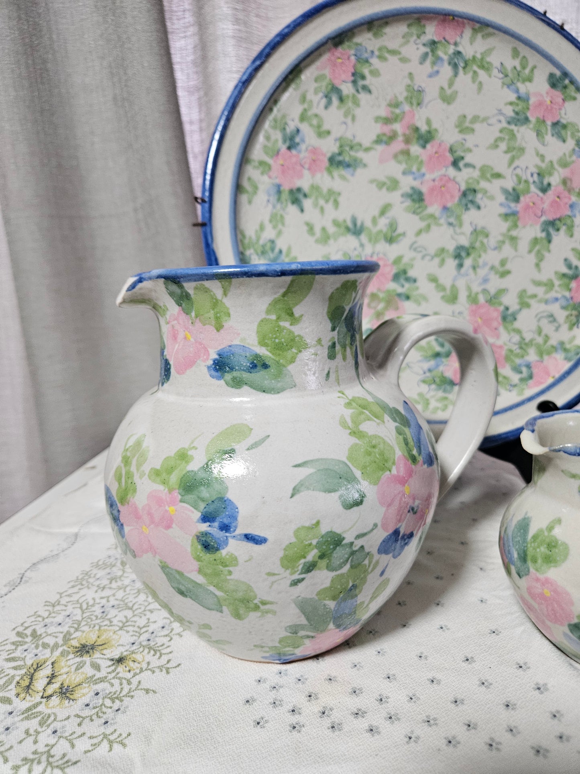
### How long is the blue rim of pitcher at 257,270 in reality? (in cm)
10.1 cm

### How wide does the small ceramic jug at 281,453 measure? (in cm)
17.0 cm

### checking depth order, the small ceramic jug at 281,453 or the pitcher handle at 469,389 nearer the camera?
the small ceramic jug

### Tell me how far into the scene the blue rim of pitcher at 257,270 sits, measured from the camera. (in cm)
31.4 cm

